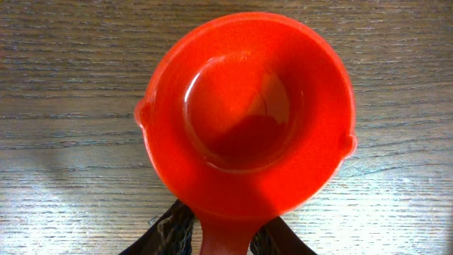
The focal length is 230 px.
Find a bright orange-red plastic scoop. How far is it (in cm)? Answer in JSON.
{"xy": [244, 110], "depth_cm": 8.4}
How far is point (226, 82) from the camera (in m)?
0.081
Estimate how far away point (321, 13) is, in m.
0.086
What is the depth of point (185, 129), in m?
0.083
